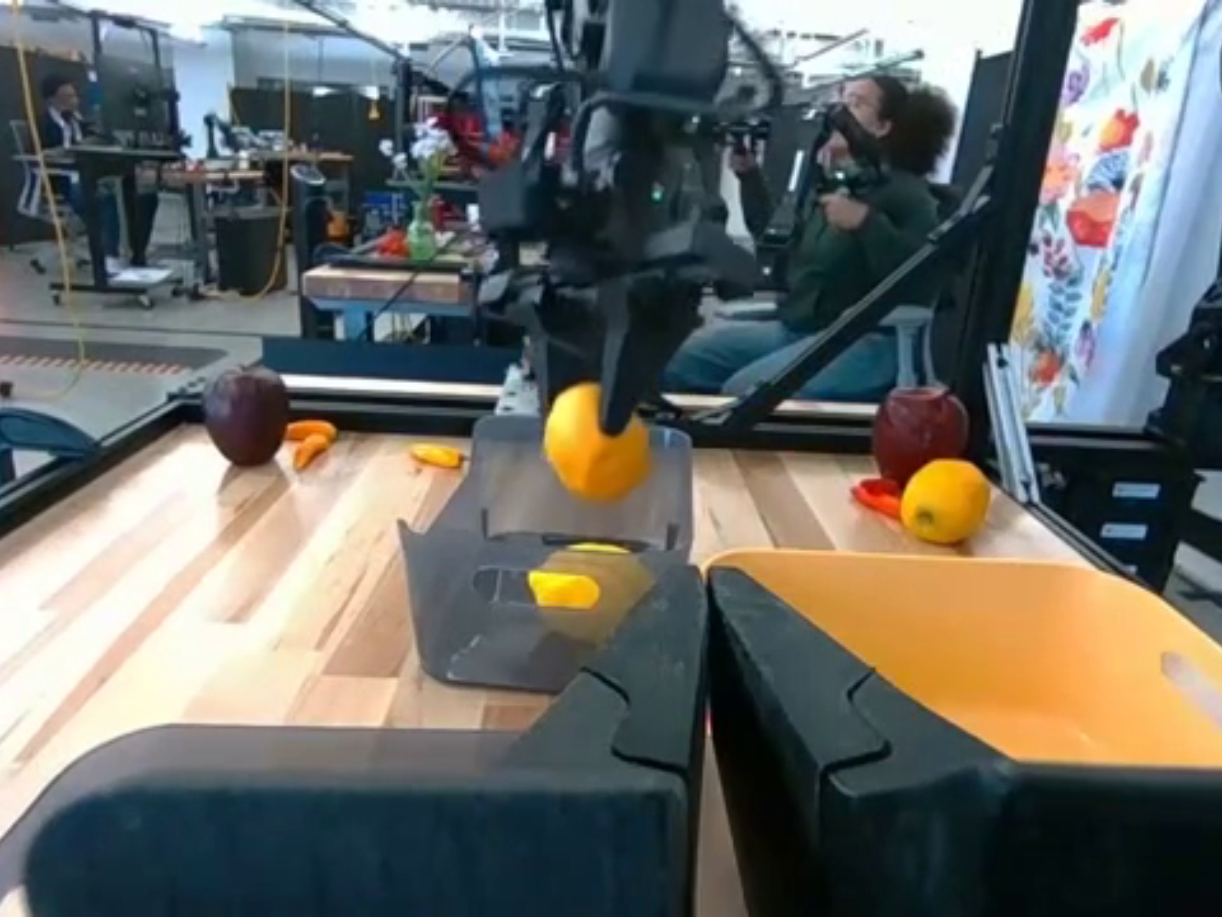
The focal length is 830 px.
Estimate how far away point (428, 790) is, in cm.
3.5
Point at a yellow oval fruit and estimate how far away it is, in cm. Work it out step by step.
Location: (950, 492)
Endpoints: (902, 501), (989, 501)
Span in pixels = 989 - 902 = 87 px
Actual span ≈ 6.1 cm
Depth = focal length · actual span / span in pixels = 830 · 6.1 / 87 = 58.2 cm
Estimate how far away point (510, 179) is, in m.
0.416
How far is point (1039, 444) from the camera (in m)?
0.796
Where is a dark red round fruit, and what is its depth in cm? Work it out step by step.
Location: (243, 403)
Endpoints: (246, 368), (246, 464)
Span in pixels = 464 - 368 = 96 px
Actual span ≈ 7.6 cm
Depth = focal length · actual span / span in pixels = 830 · 7.6 / 96 = 65.7 cm
